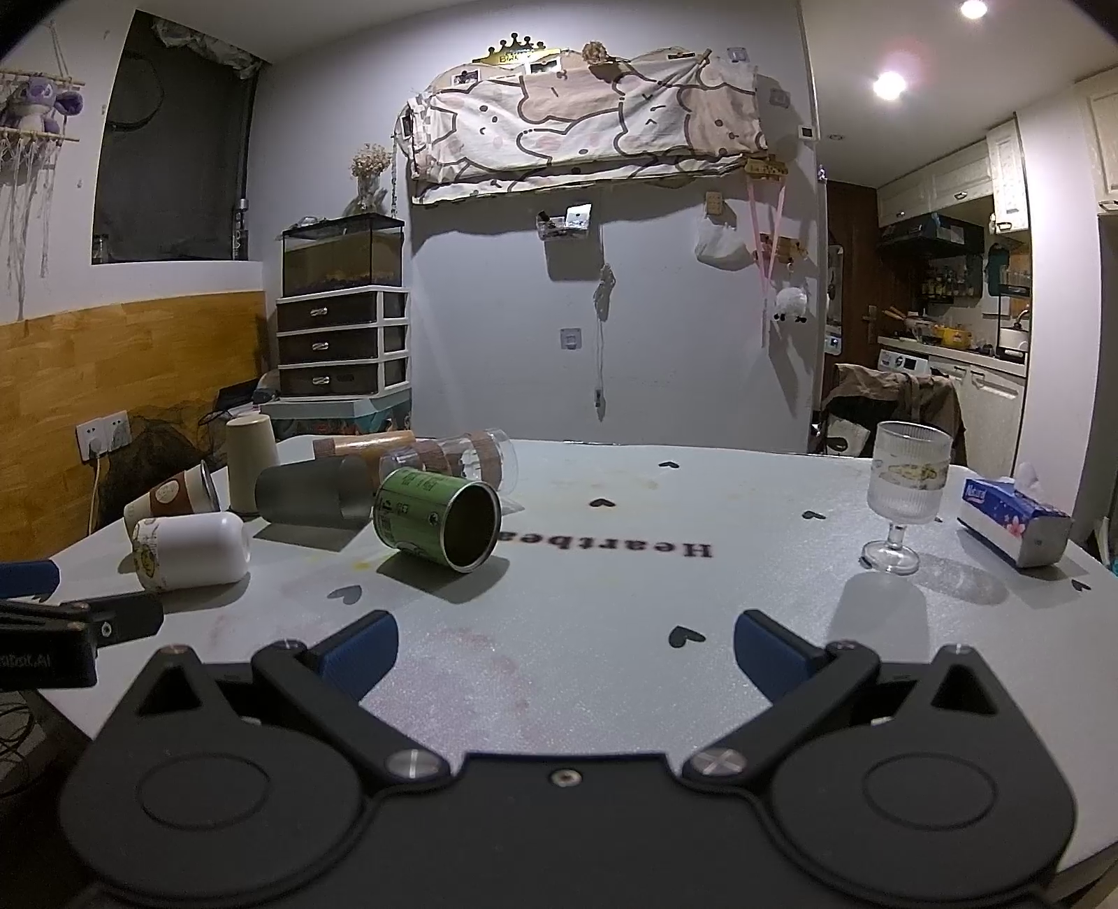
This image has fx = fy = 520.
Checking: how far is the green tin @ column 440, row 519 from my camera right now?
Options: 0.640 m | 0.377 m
0.377 m
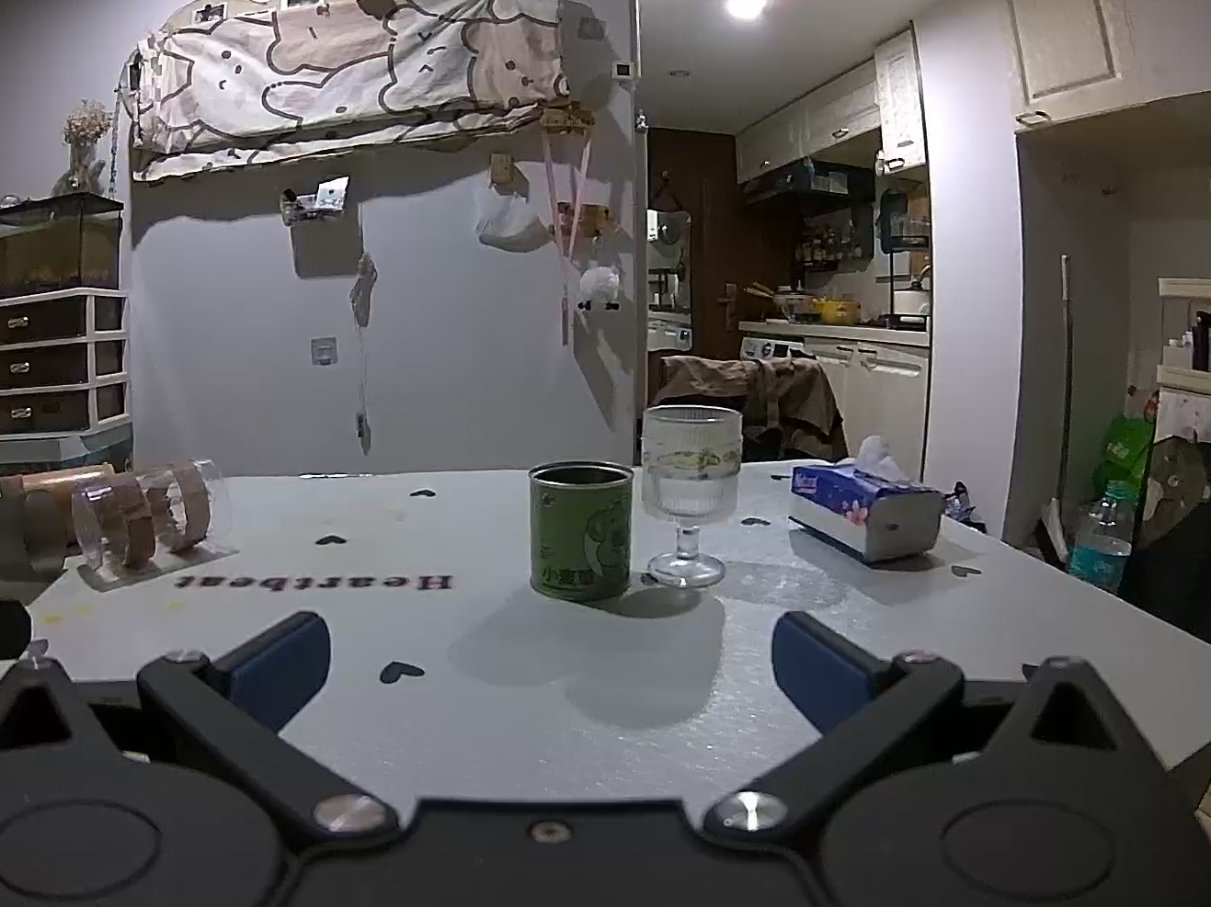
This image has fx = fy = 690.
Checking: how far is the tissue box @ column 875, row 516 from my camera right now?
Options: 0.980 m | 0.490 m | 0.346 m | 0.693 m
0.490 m
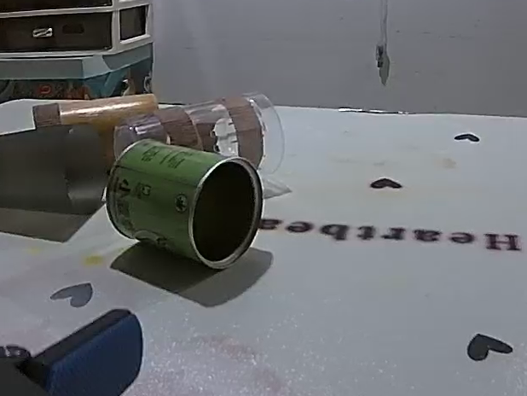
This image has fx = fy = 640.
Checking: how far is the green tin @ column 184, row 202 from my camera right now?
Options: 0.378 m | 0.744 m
0.378 m
